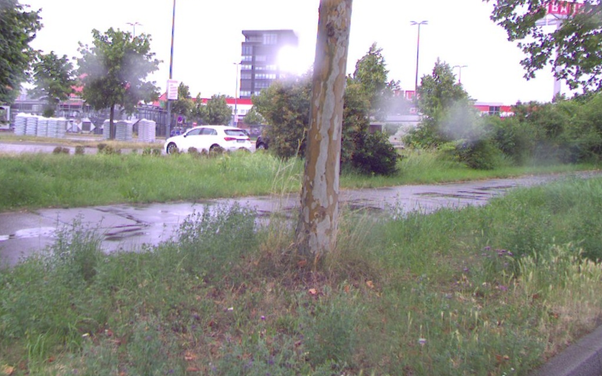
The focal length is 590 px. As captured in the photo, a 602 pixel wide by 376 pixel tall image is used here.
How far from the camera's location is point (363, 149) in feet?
61.5

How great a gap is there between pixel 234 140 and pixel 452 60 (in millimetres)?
20614

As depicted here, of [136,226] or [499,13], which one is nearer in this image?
[136,226]

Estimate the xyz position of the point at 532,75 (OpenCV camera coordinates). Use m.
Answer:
(6.80, -3.30, 18.94)

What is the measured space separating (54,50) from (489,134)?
43527mm

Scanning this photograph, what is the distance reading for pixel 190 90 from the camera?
53479mm

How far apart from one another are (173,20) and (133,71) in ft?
13.0

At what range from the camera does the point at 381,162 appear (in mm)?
19363

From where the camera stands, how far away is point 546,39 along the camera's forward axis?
18596 mm

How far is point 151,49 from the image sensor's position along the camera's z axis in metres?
36.0

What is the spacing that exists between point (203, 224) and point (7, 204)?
173 inches

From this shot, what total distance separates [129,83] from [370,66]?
49.7 ft

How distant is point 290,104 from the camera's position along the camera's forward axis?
18383 mm

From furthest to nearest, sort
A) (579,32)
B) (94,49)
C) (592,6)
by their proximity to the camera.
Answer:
(94,49) > (579,32) > (592,6)

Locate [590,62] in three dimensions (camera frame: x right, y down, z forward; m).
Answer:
(8.13, -3.53, 18.31)

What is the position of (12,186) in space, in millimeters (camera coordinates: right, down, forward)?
(-5168, 12, 9842)

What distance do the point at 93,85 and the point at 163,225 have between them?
29400 millimetres

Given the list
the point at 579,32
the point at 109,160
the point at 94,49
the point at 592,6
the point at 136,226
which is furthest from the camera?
the point at 94,49

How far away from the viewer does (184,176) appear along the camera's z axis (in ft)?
46.0

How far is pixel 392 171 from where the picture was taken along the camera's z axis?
1960cm

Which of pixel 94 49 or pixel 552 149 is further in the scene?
pixel 94 49

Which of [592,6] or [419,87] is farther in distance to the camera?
[419,87]

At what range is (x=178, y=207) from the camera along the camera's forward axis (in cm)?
1027
